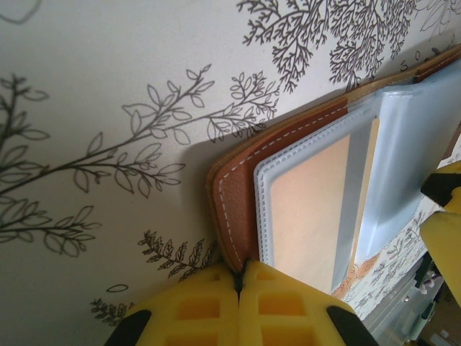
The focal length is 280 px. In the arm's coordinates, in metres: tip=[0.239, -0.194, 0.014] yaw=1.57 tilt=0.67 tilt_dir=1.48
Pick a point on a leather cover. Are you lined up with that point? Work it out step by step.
Leather cover: pixel (229, 179)
Spot straight below the gripper: (232, 270)
Offset right in the image ≈ -0.006 m
Offset up in the image ≈ 0.042 m
Image right, in the arm's axes = (cos(yaw), sin(yaw)) = (cos(1.57), sin(1.57)) = (0.001, 1.000)
Image up, in the arm's axes = (-sin(yaw), cos(yaw)) = (-1.000, 0.001)
Move = offset right × image right + offset up × image up = -0.006 × (0.001, 1.000) + 0.042 × (-1.000, 0.001) = (-0.042, -0.006) m
Target = tip + move = (0.239, -0.194) + (-0.042, -0.006) = (0.197, -0.200) m
Distance to move = √((-0.042)² + (-0.006)²) = 0.042 m
Lined up (within 0.02 m)? 0.042 ≥ 0.02, so no
